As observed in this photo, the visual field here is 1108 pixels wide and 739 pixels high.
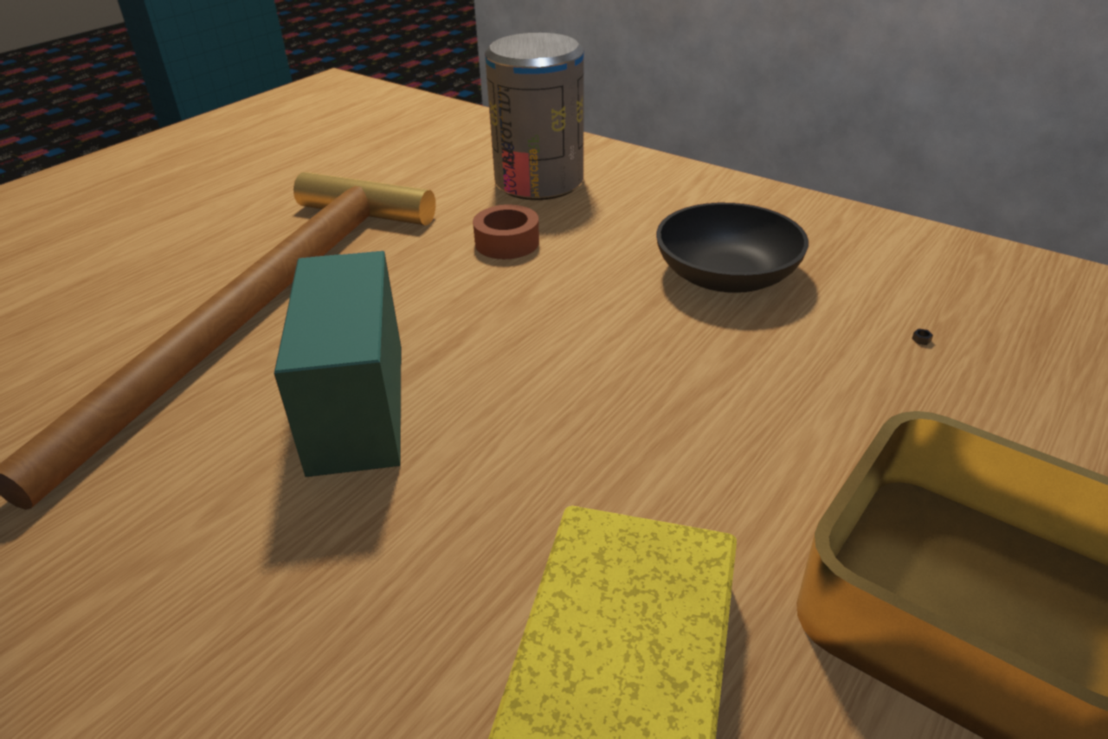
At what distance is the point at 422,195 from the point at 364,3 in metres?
4.40

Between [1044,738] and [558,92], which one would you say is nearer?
[1044,738]

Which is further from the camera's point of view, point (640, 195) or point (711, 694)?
point (640, 195)

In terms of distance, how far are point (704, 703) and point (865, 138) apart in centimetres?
74.2

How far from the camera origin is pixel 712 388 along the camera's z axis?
0.45 metres

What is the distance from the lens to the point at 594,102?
104.7 cm

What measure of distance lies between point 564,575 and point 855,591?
0.354 feet

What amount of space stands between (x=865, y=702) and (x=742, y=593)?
0.06 metres

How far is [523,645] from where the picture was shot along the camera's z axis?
0.29 m

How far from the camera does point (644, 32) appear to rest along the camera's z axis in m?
0.95

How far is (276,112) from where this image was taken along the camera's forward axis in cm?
81.5

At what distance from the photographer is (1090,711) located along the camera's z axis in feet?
0.84

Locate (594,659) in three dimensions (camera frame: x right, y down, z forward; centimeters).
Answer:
(1.4, 10.3, 28.7)

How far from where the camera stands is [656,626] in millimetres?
297

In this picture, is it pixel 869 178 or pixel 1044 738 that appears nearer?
pixel 1044 738

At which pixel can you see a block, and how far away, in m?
[342,364], 0.366 m

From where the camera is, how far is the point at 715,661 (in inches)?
11.24

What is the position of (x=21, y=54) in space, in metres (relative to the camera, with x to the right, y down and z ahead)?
(-2.548, -1.509, 3.863)
